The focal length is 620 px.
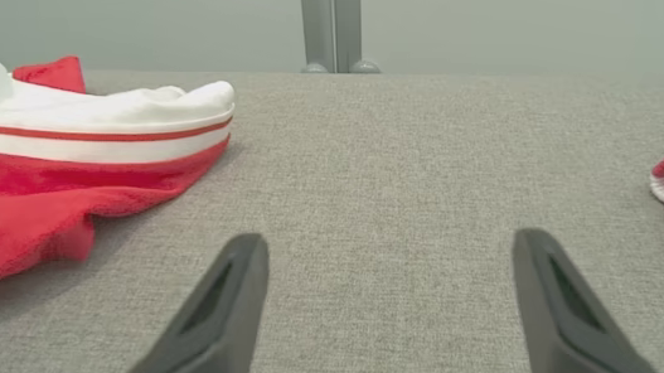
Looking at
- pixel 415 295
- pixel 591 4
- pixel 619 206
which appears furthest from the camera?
pixel 591 4

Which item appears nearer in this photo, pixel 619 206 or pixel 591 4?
pixel 619 206

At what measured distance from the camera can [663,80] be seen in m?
0.422

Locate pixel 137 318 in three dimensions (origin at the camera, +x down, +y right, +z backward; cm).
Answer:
(5.2, -7.6, -24.6)

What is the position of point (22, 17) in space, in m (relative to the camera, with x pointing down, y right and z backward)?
(-0.197, -0.360, -0.741)

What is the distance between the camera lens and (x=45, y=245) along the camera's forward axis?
0.833 ft

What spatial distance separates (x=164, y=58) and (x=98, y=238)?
50.9cm

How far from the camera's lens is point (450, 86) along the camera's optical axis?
41.2 cm

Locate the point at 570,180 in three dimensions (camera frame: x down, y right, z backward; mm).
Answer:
(-2, 122, -310)

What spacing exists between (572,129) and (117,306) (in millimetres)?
263

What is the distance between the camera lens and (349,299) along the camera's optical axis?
0.810 feet

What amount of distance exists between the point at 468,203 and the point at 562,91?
0.160 metres

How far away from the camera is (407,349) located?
0.739ft

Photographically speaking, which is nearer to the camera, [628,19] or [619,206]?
[619,206]

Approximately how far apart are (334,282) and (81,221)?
10.9cm

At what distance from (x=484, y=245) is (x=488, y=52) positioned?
0.506 metres

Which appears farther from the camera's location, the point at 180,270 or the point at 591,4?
the point at 591,4

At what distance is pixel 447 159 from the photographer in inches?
12.94

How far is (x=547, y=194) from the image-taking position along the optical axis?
0.979 ft

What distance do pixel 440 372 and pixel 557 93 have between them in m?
0.251

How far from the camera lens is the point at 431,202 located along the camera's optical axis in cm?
29.5

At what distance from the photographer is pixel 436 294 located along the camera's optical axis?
0.805 ft

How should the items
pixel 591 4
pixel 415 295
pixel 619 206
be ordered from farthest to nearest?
pixel 591 4
pixel 619 206
pixel 415 295
